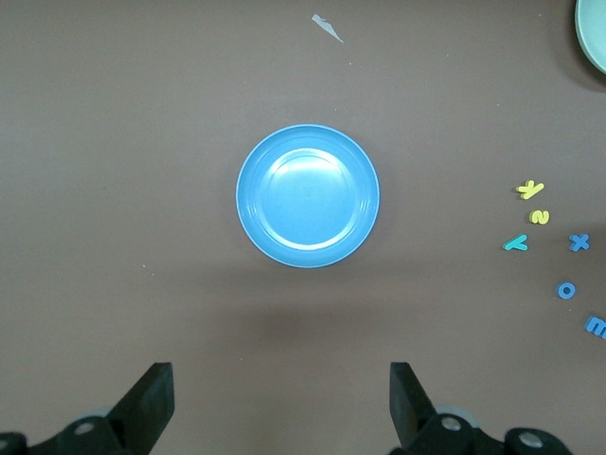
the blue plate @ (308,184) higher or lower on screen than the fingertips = higher
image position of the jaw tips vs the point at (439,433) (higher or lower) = higher
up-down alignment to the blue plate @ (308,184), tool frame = 10 cm up
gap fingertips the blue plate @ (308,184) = 38 cm
